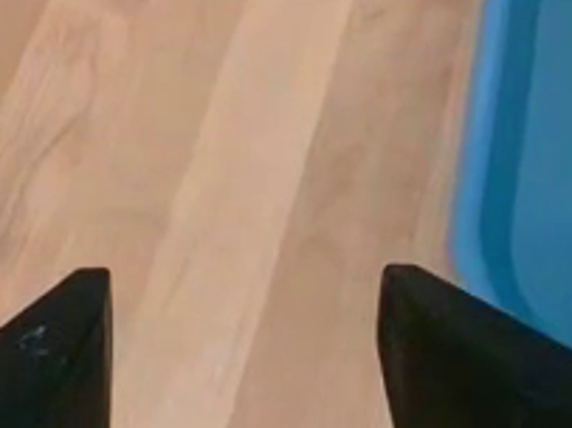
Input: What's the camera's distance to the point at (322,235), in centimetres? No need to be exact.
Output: 35 cm
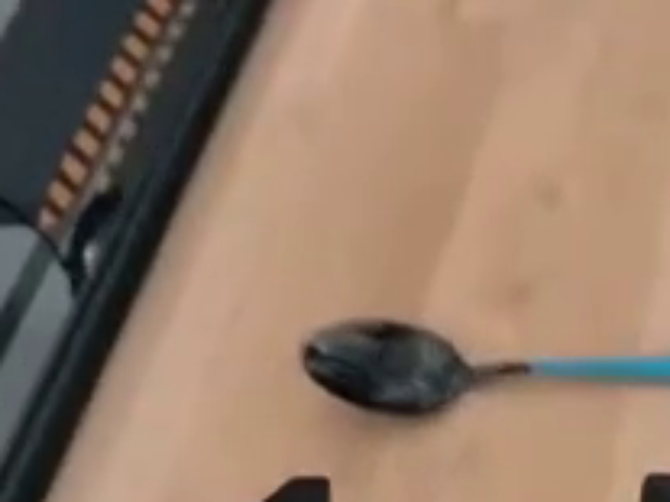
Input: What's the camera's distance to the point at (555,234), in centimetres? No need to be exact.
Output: 44 cm
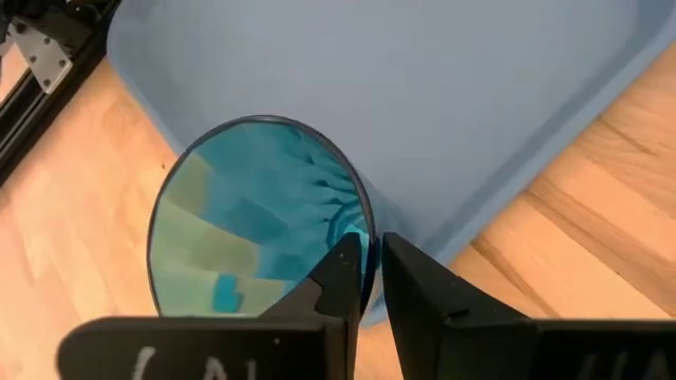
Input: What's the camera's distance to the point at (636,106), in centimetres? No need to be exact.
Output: 22 cm
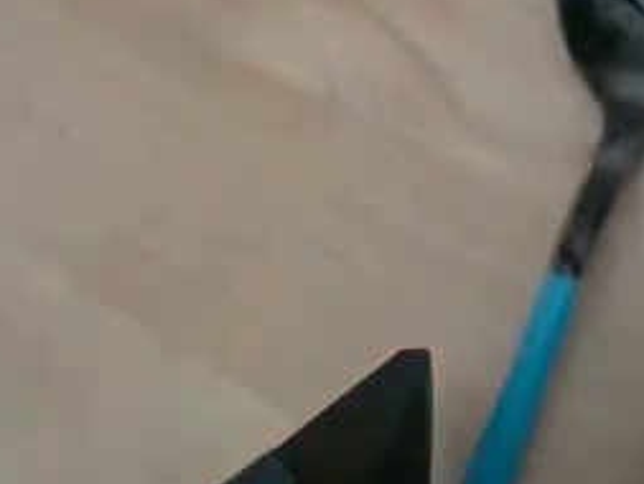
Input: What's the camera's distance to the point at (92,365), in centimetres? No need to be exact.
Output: 15 cm
